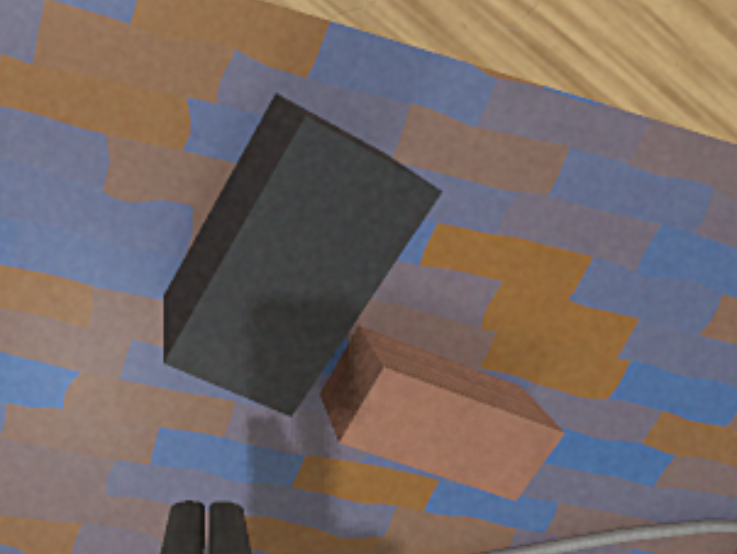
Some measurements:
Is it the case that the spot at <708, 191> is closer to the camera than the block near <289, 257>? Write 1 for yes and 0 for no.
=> 0
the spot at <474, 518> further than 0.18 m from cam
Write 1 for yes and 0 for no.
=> 1
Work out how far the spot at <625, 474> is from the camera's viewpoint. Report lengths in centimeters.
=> 36.9 cm
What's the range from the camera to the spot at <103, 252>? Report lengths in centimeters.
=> 23.6 cm
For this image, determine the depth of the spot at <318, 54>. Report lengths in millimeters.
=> 232 mm
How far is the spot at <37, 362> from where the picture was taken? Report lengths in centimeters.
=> 24.6 cm
